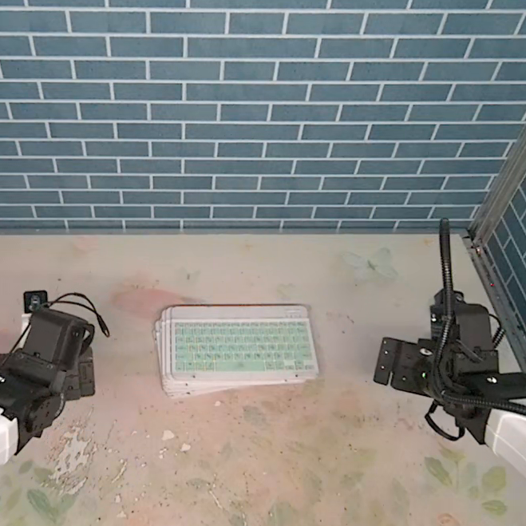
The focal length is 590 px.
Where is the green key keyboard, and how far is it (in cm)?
(207, 343), 102.3 cm
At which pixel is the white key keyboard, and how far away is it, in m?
(174, 389), 0.986 m
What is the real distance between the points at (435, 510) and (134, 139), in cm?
79.7
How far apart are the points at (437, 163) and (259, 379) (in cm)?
56.3
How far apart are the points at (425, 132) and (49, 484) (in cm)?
90.4
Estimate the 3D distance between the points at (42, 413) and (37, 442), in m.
0.356
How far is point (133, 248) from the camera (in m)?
1.221
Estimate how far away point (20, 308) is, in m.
1.115
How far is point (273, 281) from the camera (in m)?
1.174
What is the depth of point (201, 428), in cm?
95.7
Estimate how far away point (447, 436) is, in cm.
69.8
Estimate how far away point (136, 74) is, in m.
0.995
